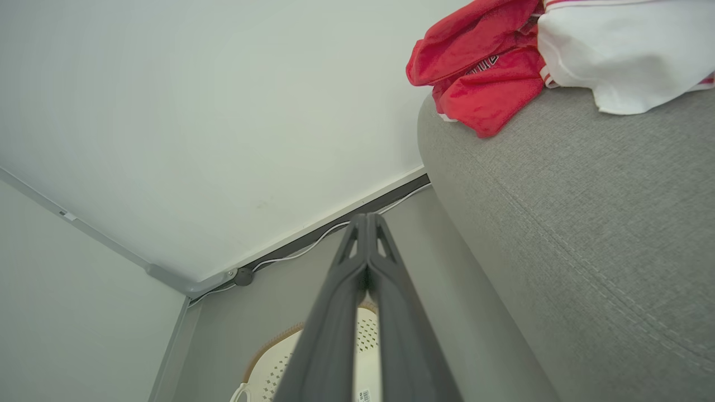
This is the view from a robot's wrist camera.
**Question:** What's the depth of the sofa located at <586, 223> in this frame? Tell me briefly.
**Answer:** I'd estimate 17.1cm.

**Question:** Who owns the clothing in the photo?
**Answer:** Can't tell from the photo

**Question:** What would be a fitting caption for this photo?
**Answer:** Gripper near clothes in a room corner

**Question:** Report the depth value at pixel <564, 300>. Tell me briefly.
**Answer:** Depth: 17.7cm.

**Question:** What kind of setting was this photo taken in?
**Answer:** It was taken indoors, in the corner of a room with pale walls and a grey floor.

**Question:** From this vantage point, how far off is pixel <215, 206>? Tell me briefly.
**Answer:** Around 68.3cm.

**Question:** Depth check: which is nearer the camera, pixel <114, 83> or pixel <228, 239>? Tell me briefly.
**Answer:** Pretty sure it's pixel <114, 83>.

